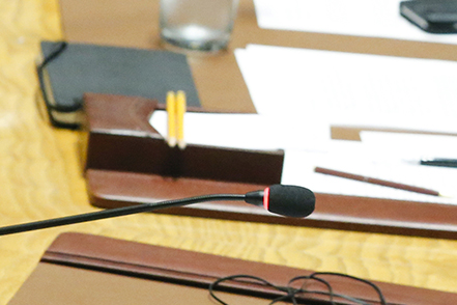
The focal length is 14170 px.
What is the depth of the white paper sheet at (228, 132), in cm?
1422.7
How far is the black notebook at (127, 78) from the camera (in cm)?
1430.5
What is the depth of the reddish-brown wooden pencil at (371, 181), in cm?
1419.5
